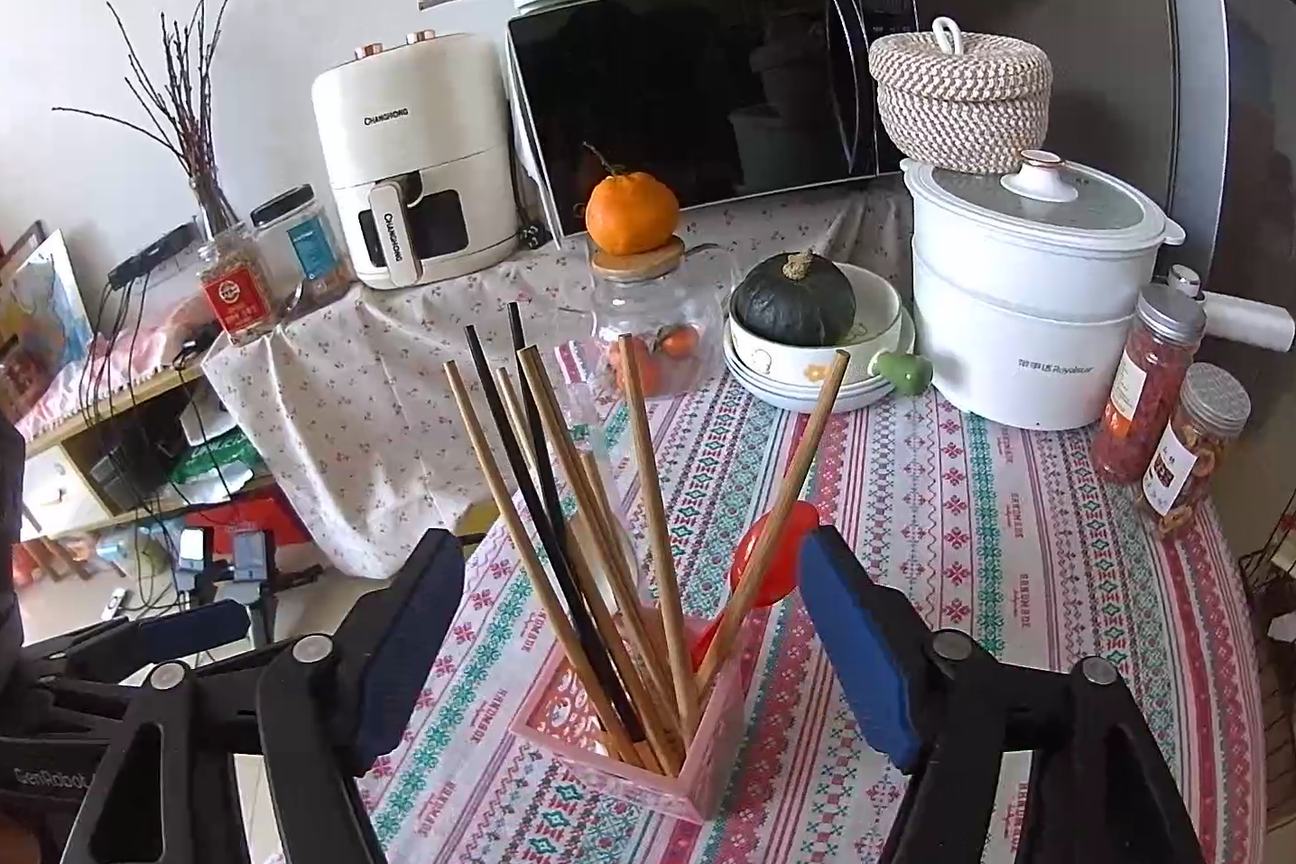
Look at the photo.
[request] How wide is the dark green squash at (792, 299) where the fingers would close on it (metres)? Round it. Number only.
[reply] 0.10
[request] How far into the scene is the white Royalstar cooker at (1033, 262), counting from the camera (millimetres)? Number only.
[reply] 290
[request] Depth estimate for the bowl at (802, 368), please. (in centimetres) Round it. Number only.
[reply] 41
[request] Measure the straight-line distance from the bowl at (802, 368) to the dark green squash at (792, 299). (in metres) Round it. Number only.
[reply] 0.06
